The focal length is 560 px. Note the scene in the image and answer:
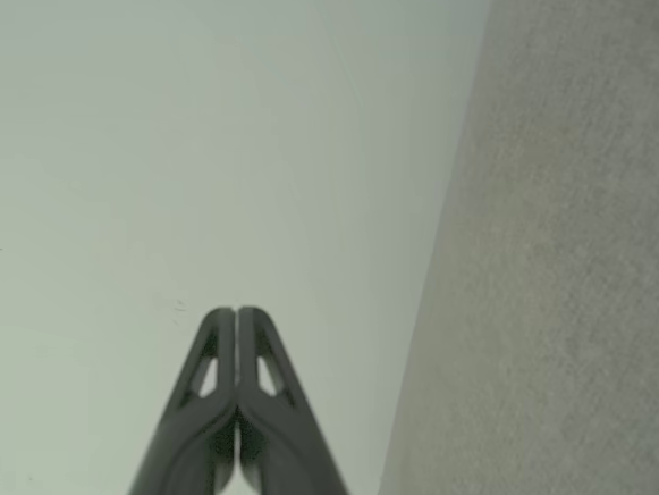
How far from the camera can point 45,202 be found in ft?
1.968

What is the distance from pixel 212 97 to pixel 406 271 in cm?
31.4

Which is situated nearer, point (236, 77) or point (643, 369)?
point (643, 369)

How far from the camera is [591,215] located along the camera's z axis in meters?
0.237

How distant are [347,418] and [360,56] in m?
0.514

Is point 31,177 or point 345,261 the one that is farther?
point 345,261

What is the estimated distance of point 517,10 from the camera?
0.305 m

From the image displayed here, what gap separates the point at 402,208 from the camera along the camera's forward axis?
0.664 meters

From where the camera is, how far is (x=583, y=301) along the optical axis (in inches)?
9.36

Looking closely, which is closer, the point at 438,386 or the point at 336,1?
the point at 438,386

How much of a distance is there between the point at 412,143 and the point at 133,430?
56.3 centimetres

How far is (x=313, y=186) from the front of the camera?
2.084 ft

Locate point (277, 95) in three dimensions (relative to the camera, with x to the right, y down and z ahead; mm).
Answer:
(-55, -155, 581)

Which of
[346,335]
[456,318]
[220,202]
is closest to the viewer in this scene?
[456,318]

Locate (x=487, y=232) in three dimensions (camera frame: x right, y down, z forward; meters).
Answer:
(0.085, -0.008, 0.325)

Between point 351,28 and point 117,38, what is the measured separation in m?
0.227

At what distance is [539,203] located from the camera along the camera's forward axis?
274 millimetres

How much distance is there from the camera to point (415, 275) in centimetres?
71.0

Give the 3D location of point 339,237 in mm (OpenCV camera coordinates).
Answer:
(10, -11, 673)

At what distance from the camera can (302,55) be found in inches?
22.23

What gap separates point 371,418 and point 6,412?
0.548 metres

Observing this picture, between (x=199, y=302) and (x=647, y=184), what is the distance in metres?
0.558

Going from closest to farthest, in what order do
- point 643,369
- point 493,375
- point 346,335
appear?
point 643,369 → point 493,375 → point 346,335
